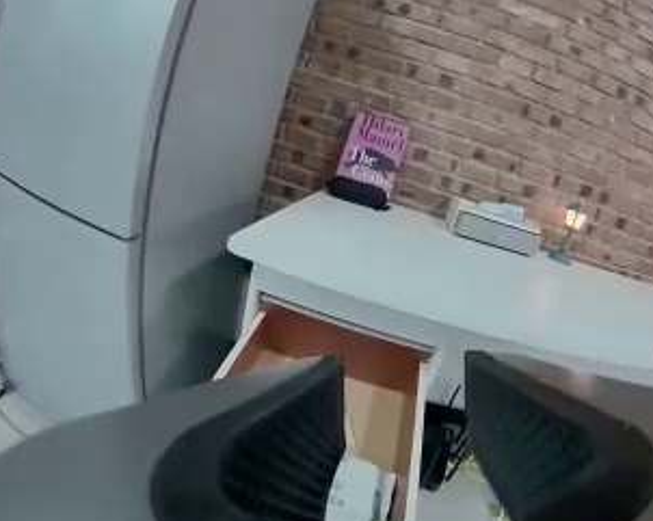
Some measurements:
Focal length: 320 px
Query: Where along the depth axis is the point at x=351, y=355, counting from the camera?
Result: 57.3 centimeters.
Query: Let me check the distance from the point at x=351, y=355 to the point at x=318, y=353.
Result: 6.0 centimeters.
Query: What distance separates the point at x=561, y=122 from the camera?
Result: 75.7 centimeters.
Query: What's the depth to the point at x=234, y=195?
Result: 82.4 centimeters.
Query: Which one is deeper in the image, the point at x=241, y=208 or the point at x=318, y=353?
Result: The point at x=241, y=208.
